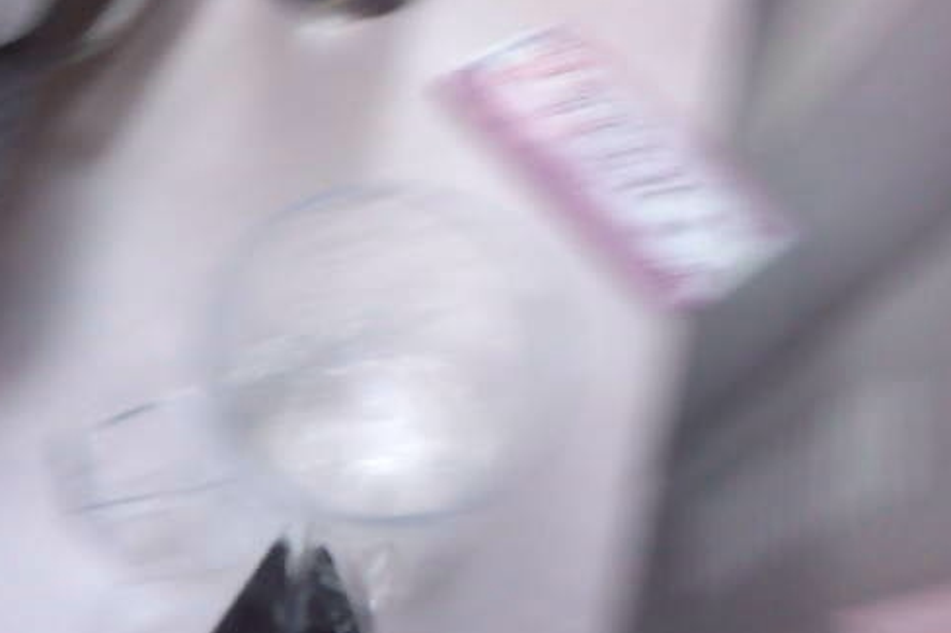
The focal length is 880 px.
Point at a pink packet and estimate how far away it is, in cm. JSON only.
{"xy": [620, 170], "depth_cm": 33.2}
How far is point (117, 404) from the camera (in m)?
0.266
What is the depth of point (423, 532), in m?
0.256
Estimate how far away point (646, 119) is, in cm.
34.7
